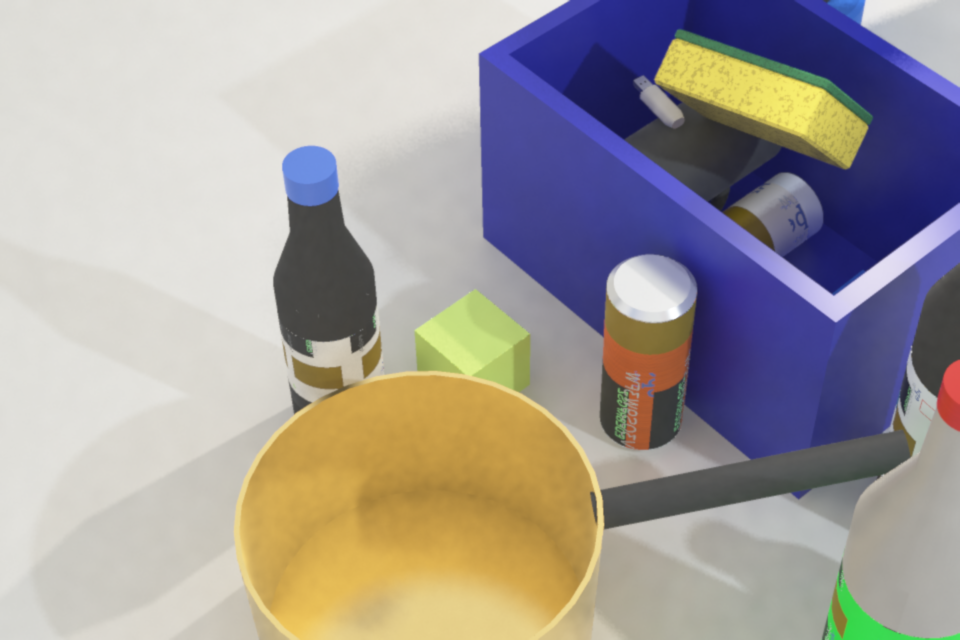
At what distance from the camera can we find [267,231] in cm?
124.6

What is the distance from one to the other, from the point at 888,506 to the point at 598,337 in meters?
0.375

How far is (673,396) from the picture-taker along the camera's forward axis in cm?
107.6

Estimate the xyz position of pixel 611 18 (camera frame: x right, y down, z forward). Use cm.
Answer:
(8.7, -20.0, 116.2)

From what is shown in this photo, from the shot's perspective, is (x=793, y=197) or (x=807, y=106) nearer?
(x=807, y=106)

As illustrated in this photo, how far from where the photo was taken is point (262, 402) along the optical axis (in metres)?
1.145

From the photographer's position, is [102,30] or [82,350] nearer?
[82,350]

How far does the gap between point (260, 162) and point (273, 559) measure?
0.368 m

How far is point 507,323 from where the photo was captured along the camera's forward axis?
111.7 cm

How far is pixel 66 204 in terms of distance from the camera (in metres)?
1.267

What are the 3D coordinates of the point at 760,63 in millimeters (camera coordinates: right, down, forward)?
(171, -156, 1064)

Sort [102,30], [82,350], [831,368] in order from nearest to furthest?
[831,368] < [82,350] < [102,30]

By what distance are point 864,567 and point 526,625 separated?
25.1cm

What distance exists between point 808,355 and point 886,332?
0.057 m

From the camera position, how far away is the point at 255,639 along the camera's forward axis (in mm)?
1030

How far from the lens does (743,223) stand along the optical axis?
1.171 meters

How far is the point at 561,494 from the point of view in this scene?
3.357ft

